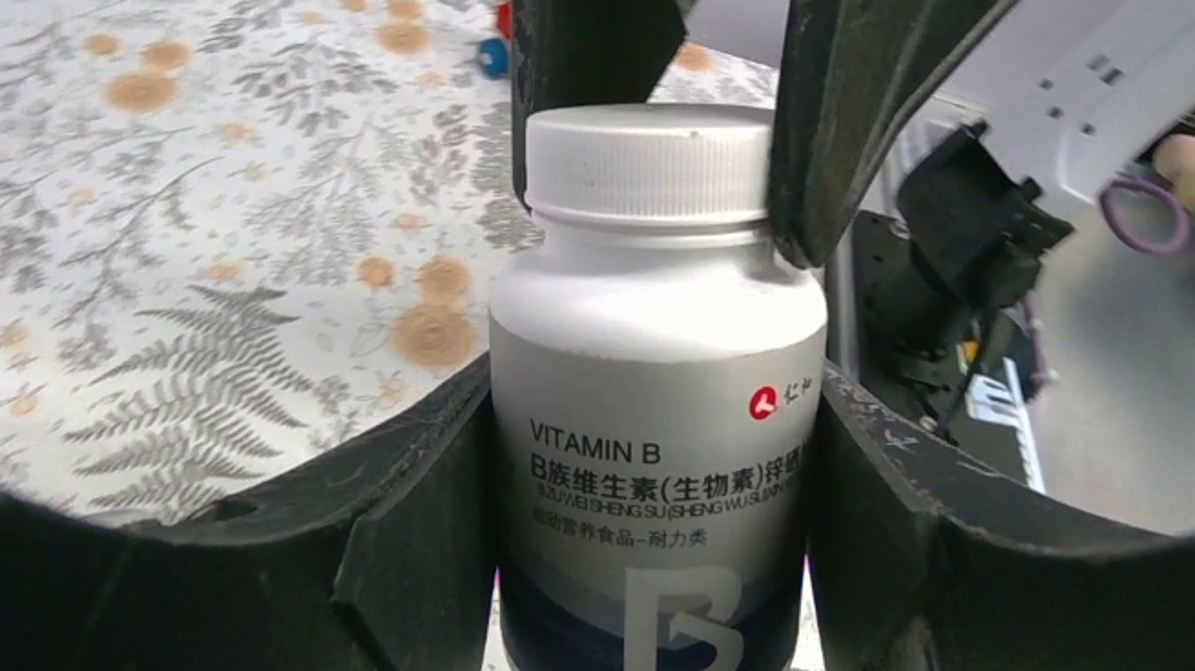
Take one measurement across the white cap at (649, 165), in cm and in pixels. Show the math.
Actual span: about 3.1 cm
Edges: (526, 165), (767, 165)
Span in the image = 767 - 526 = 241 px
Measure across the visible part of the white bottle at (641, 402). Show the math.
Actual span: about 4.5 cm
Edges: (495, 402), (816, 402)
Span in the image = 816 - 495 = 321 px
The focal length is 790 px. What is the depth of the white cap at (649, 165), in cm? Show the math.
Distance = focal length * actual span / span in the image = 790 * 3.1 / 241 = 10.2 cm
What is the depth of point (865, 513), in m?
0.09
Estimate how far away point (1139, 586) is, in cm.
4.5
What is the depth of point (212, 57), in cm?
54.0
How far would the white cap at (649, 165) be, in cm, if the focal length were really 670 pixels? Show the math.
Distance = focal length * actual span / span in the image = 670 * 3.1 / 241 = 8.6 cm
